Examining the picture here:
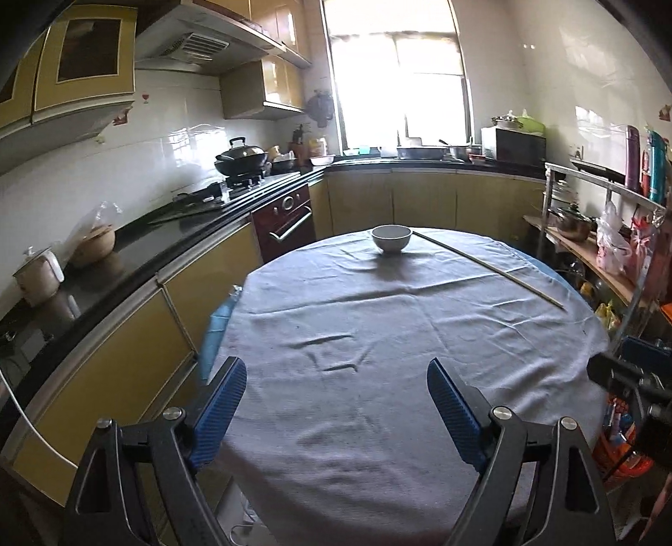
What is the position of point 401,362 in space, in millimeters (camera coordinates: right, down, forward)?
(100, 136, 375)

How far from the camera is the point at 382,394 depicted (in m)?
0.328

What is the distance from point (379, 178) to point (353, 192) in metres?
0.197

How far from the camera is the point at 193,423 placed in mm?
64

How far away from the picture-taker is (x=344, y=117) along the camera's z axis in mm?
2004

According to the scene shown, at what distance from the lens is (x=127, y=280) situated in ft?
1.293

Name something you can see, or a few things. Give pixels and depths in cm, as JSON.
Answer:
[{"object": "grey cloth", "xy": [378, 338], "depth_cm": 42.8}, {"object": "long thin wooden stick", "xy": [489, 266], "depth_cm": 59.6}, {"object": "white ceramic bowl", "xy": [391, 238], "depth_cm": 67.7}]

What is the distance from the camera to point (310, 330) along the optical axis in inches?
18.38

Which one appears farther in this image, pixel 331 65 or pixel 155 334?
pixel 331 65

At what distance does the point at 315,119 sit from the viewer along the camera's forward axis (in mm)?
1946

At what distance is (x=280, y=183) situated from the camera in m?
1.158

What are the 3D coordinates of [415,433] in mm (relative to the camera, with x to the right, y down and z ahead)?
(98, 194, 265)

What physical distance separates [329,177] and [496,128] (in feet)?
4.069

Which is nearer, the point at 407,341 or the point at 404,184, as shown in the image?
the point at 407,341

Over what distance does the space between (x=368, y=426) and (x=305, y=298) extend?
1.076ft

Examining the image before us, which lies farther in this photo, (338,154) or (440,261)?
(338,154)

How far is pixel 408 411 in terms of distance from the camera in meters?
0.295

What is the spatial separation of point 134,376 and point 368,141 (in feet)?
7.452
